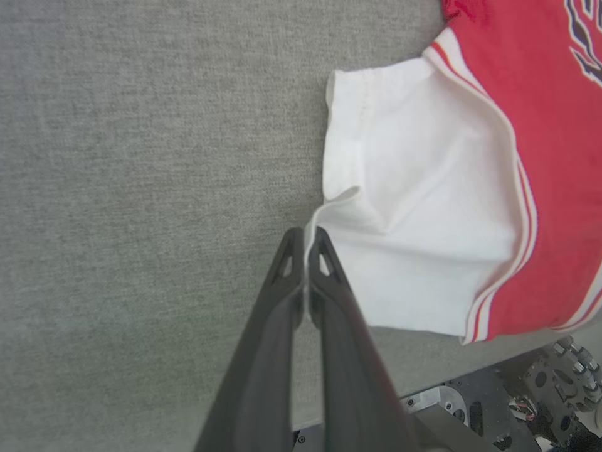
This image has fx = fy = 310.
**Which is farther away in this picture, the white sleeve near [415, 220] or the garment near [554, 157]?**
The garment is the more distant one.

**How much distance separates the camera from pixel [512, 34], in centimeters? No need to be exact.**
I'd say 14 cm.

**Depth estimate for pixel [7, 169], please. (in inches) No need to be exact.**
Somewhere near 4 in.

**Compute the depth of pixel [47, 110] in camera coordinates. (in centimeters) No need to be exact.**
Around 10 cm.

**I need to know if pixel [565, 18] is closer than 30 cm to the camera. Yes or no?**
Yes.

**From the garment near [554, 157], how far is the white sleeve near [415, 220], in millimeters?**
Around 93 mm, point to point.

